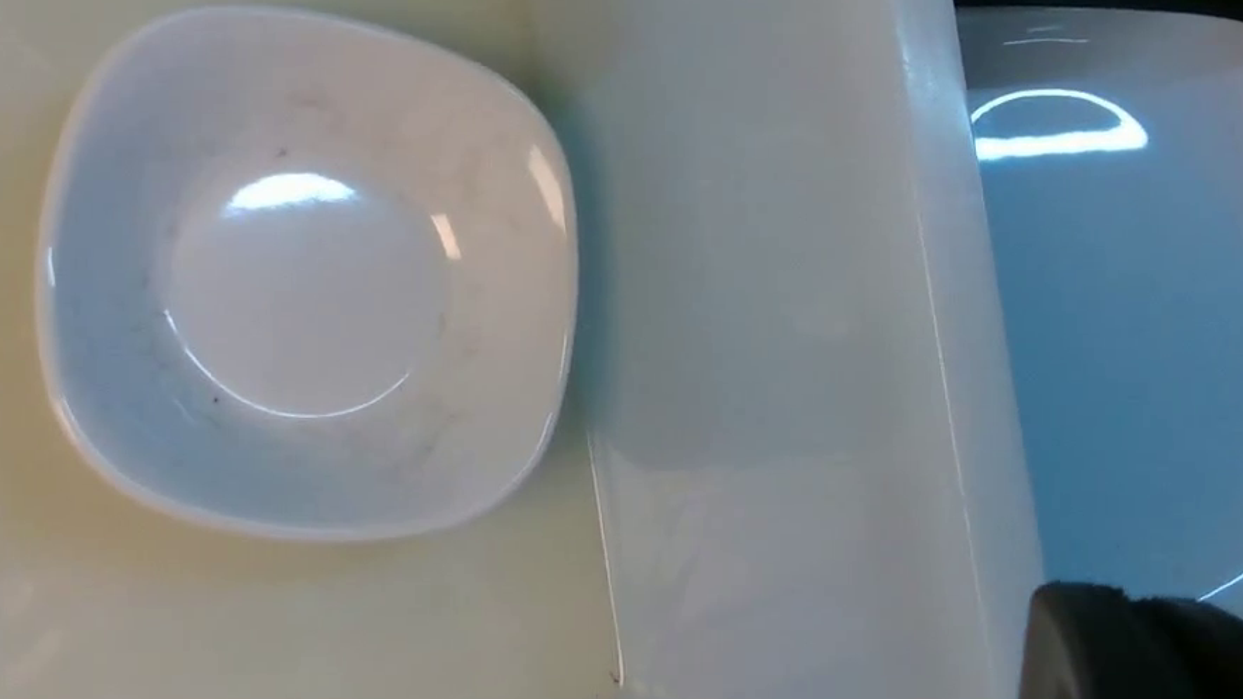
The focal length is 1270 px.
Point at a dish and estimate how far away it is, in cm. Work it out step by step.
Pixel: (303, 269)
Endpoints: (39, 241), (575, 313)
Size in the image = √((575 − 39)² + (313 − 241)²) = 541 px
True size ≈ 12.7 cm
Depth = focal length × true size / size in the image = 1270 × 12.7 / 541 = 29.8 cm
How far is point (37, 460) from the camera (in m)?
0.30
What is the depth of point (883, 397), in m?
0.25
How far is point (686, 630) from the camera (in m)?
0.33
